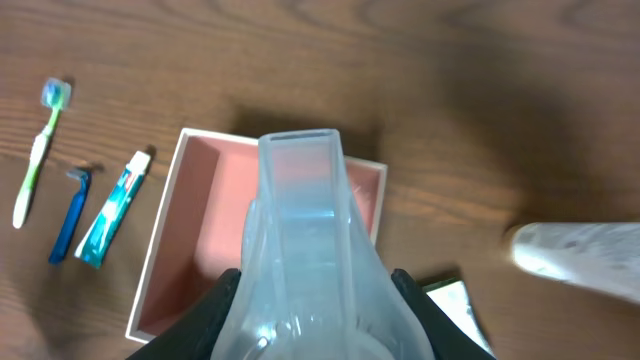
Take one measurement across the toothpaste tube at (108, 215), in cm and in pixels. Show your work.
Real span ≈ 14.1 cm
Opposite edges: (86, 261), (141, 152)
Span in the image = √((141 - 86)² + (261 - 152)²) = 122 px
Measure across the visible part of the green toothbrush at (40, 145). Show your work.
Real span ≈ 19.1 cm
Opposite edges: (17, 228), (59, 80)
Span in the image = √((59 - 17)² + (228 - 80)²) = 154 px
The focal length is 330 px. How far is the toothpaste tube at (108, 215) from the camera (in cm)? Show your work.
Depth = focal length · real span / span in the image = 330 · 14.1 / 122 = 38.1 cm
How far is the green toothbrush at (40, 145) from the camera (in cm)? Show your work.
Depth = focal length · real span / span in the image = 330 · 19.1 / 154 = 40.9 cm
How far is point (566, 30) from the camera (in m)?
0.371
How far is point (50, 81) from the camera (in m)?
0.408
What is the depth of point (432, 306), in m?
0.071
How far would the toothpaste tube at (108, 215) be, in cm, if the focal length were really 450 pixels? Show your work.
Depth = focal length · real span / span in the image = 450 · 14.1 / 122 = 52.0 cm
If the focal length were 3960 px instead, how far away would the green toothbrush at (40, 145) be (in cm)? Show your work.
Depth = focal length · real span / span in the image = 3960 · 19.1 / 154 = 491.1 cm
